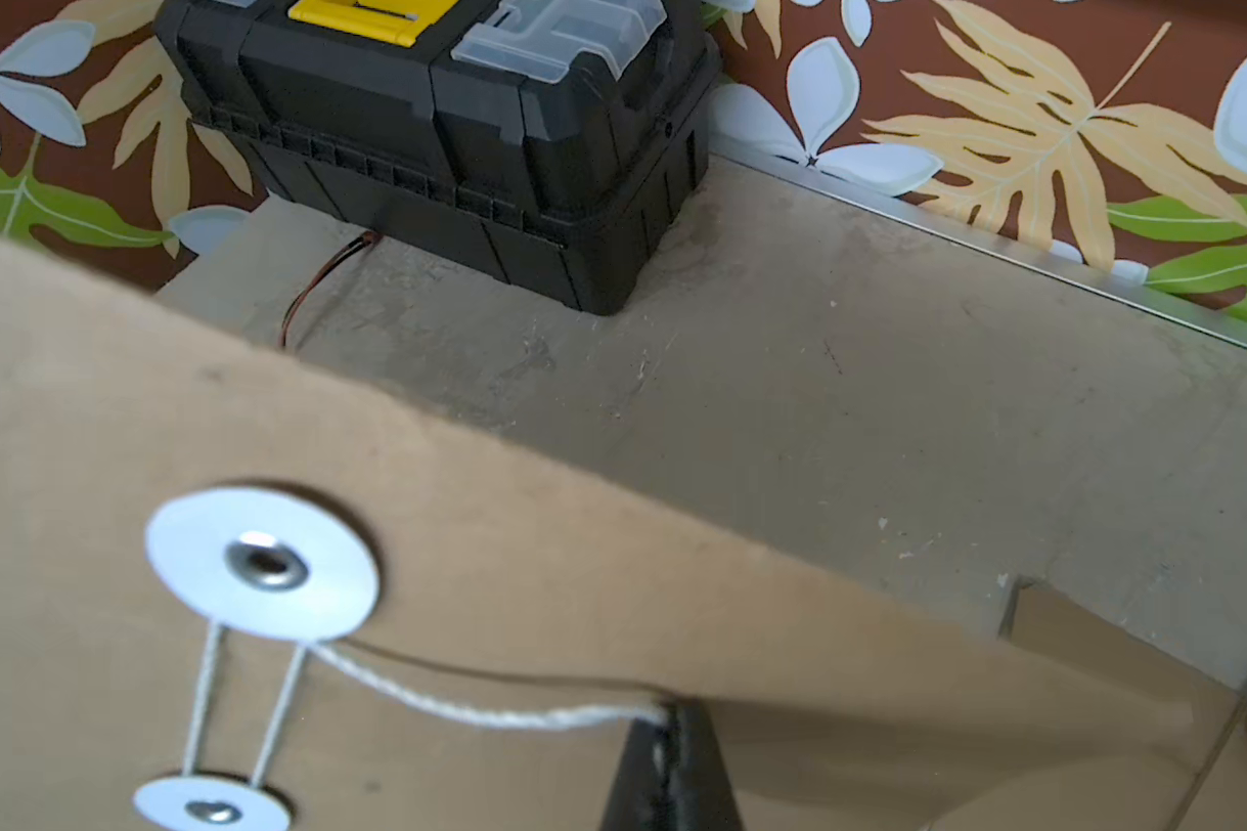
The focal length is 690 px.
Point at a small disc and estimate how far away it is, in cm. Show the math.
Position in the image: (261, 561)
Edge pixels: (146, 538), (378, 585)
Span in the image = sqrt((378 - 146)**2 + (585 - 538)**2) = 237 px
Physical span ~ 2.4 cm
Depth = focal length * physical span / span in the image = 690 * 2.4 / 237 = 7.0 cm
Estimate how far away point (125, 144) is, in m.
0.598
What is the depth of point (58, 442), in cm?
6.6
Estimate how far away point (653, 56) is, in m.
0.465
